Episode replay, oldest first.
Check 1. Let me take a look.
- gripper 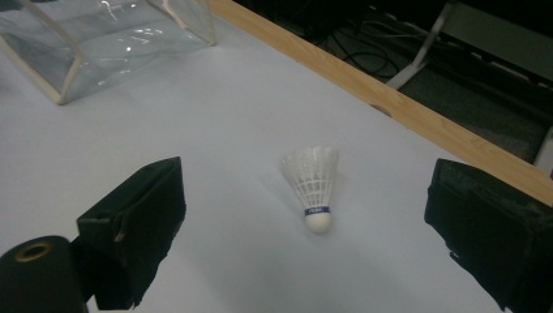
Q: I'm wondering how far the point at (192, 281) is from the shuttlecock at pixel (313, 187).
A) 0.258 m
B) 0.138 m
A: B)
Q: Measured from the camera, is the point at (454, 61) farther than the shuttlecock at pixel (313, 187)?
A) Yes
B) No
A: A)
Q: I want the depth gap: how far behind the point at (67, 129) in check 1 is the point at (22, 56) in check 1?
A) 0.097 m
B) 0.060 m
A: B)
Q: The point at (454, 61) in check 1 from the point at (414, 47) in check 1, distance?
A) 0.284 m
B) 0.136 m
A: A)
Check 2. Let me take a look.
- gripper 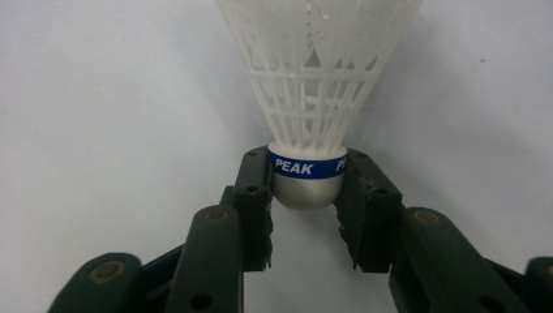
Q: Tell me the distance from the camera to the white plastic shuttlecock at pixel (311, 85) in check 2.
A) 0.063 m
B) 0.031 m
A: A)
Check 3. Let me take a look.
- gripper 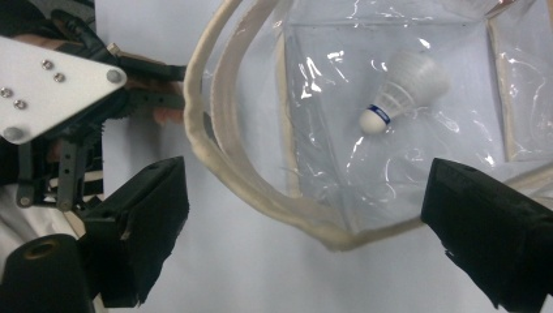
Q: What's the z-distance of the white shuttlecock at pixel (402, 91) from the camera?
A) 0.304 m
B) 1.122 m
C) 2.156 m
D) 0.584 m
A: A)
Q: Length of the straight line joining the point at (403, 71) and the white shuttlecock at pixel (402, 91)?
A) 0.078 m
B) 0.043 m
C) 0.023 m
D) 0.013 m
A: C)
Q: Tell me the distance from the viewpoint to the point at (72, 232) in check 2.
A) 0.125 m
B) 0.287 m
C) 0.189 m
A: A)
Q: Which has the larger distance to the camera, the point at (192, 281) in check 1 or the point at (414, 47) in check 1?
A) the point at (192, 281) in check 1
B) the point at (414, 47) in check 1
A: B)
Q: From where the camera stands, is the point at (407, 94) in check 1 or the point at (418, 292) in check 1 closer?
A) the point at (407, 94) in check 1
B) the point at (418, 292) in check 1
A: B)
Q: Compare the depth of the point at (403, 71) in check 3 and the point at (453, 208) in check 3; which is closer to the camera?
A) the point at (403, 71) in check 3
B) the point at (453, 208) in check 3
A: B)
